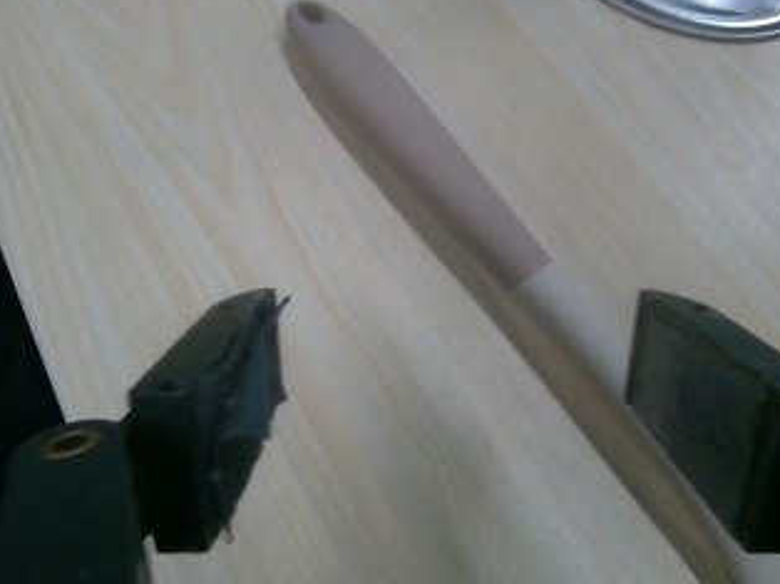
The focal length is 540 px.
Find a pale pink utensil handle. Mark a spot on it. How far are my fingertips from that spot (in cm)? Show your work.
Where the fingertips would meet: pixel (448, 327), depth ~ 11.2 cm
Pale pink utensil handle: pixel (361, 80), depth ~ 18.3 cm
Ahead = object depth - fingertip depth = 18.3 - 11.2 = 7.1 cm
Right of the fingertips ~ -2.4 cm
Down from the fingertips ~ -7.8 cm
Total distance = sqrt(ahead**2 + right**2 + down**2) = sqrt(7.1**2 + (-2.4)**2 + (-7.8)**2) = 10.8 cm
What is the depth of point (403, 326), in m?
0.162
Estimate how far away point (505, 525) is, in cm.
14.5
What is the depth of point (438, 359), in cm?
15.9
